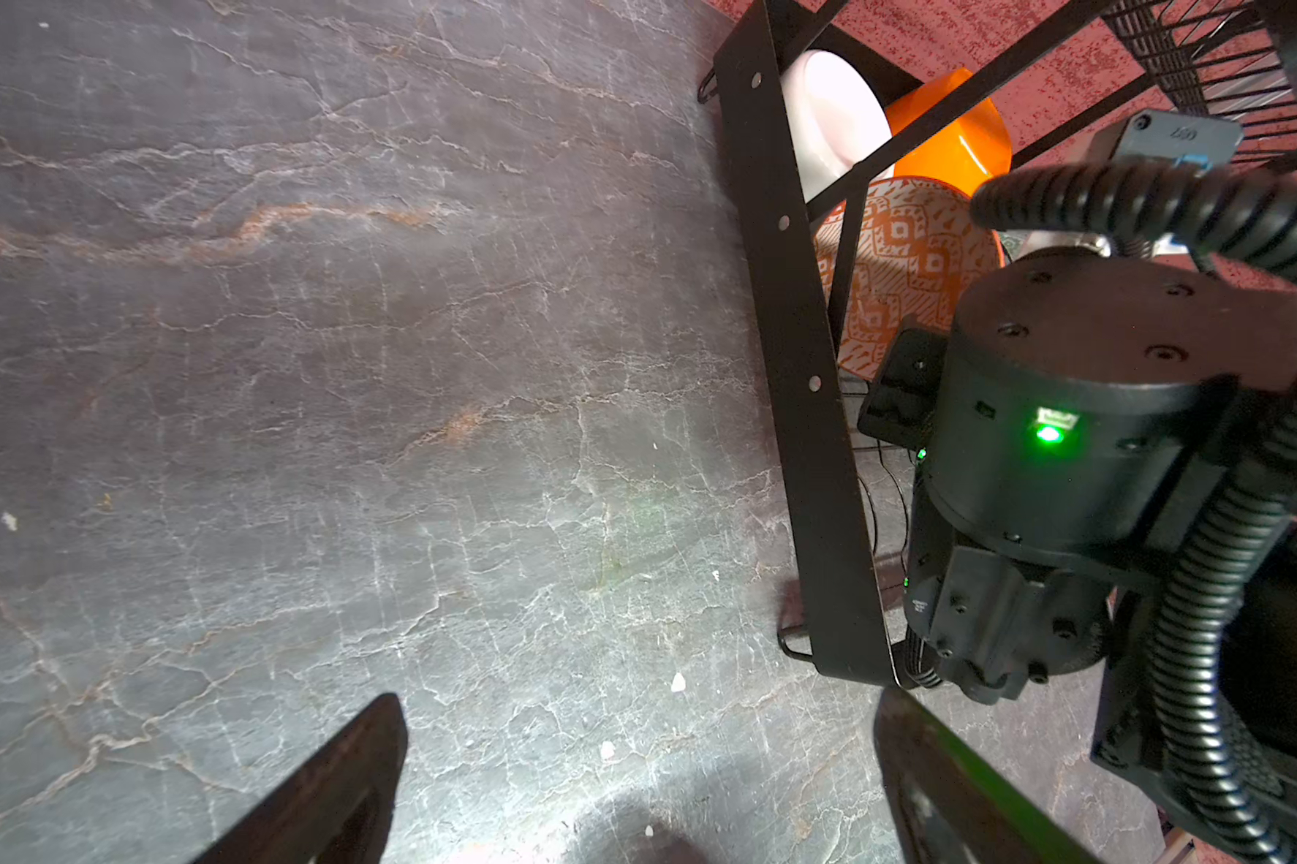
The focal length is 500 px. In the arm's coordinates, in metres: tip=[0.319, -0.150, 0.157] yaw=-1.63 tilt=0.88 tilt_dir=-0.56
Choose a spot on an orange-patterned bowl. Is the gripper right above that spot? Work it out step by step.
Orange-patterned bowl: pixel (920, 254)
Going straight down, the gripper lands at: (466, 646)
Error right in the picture ≈ 0.232 m
Error up in the picture ≈ 0.205 m
Picture right, in the arm's axes = (cos(yaw), sin(yaw)) = (cos(-1.63), sin(-1.63)) = (-0.059, -0.998)
Picture up, in the arm's axes = (-sin(yaw), cos(yaw)) = (0.998, -0.059)
Move = error right × picture right + error up × picture up = 0.232 × (-0.059, -0.998) + 0.205 × (0.998, -0.059) = (0.191, -0.244) m
New position = tip + move = (0.319, -0.150) + (0.191, -0.244) = (0.510, -0.394) m
Distance to move = √(0.191² + (-0.244)²) = 0.310 m
Lined up (within 0.02 m)? 0.310 ≥ 0.02, so no
